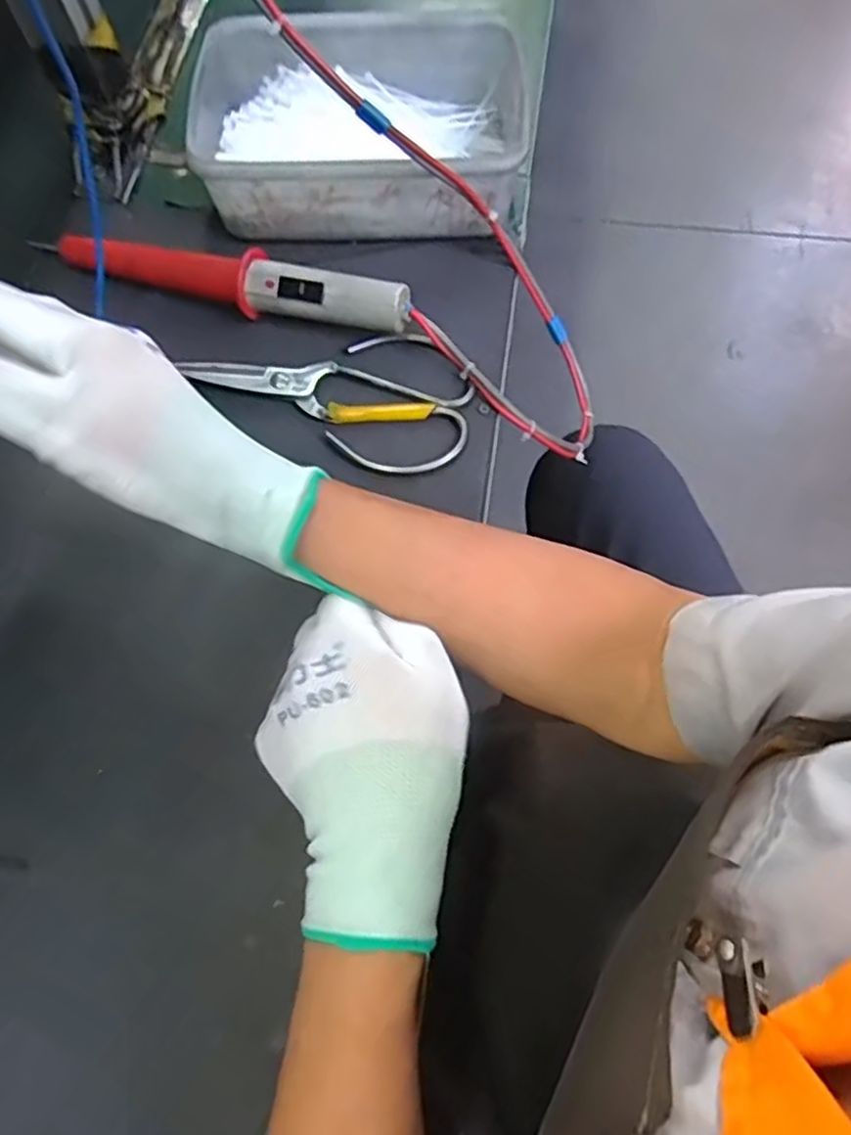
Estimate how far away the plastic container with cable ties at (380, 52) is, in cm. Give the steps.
Opposite edges: (185, 127), (528, 127)
True span across the view ≈ 24.1 cm
Span in pixels = 528 - 185 = 343 px
Focal length ≈ 710 px
Depth = focal length × true span / span in pixels = 710 × 24.1 / 343 = 49.9 cm
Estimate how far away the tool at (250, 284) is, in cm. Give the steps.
Opposite edges: (62, 236), (410, 321)
True span across the view ≈ 23.8 cm
Span in pixels = √((410 - 62)² + (321 - 236)²) = 358 px
Depth = focal length × true span / span in pixels = 710 × 23.8 / 358 = 47.2 cm
